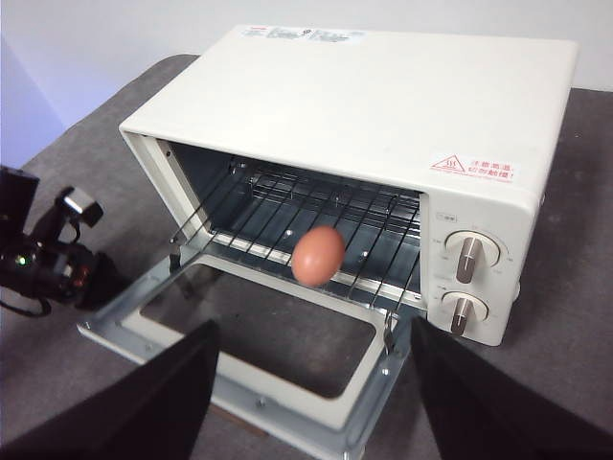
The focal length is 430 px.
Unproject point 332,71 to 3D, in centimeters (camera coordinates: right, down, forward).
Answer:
(1.7, -14.5, 39.8)

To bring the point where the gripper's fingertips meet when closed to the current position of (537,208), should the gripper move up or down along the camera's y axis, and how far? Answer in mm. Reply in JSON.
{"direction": "up", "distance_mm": 42}

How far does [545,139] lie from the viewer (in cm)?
28.9

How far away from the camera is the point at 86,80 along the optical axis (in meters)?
1.110

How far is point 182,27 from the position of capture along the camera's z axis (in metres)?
0.904

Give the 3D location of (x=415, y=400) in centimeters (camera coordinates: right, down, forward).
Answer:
(9.1, 15.5, 39.1)

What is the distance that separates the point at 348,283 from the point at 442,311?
3.81 inches

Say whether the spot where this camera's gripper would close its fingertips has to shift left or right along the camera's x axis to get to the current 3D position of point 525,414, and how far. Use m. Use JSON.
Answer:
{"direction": "right", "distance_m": 0.035}

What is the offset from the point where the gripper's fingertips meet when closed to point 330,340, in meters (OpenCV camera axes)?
(0.016, 0.085, 0.320)

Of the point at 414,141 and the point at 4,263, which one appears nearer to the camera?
the point at 414,141

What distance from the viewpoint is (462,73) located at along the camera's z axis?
1.176ft

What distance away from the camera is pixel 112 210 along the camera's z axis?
65.2 cm

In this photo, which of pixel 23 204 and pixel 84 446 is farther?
pixel 23 204

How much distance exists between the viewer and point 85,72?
1.094 m

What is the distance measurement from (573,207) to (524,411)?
506 millimetres

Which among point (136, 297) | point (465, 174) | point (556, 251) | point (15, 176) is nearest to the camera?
point (465, 174)

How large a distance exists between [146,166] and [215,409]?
24.6 centimetres

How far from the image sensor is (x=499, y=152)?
287mm

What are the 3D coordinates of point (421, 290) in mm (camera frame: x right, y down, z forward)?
(93, 54, 374)

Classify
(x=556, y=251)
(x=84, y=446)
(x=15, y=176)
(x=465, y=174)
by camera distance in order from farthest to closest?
(x=556, y=251) > (x=15, y=176) > (x=465, y=174) > (x=84, y=446)

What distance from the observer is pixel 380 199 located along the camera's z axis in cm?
53.2

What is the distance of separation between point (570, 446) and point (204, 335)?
0.079 meters

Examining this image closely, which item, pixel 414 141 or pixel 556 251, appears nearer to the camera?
pixel 414 141

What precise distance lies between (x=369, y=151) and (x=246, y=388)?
240 millimetres

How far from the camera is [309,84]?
0.389 metres

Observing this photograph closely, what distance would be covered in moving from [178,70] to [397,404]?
2.710 feet

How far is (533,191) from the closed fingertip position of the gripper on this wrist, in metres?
0.197
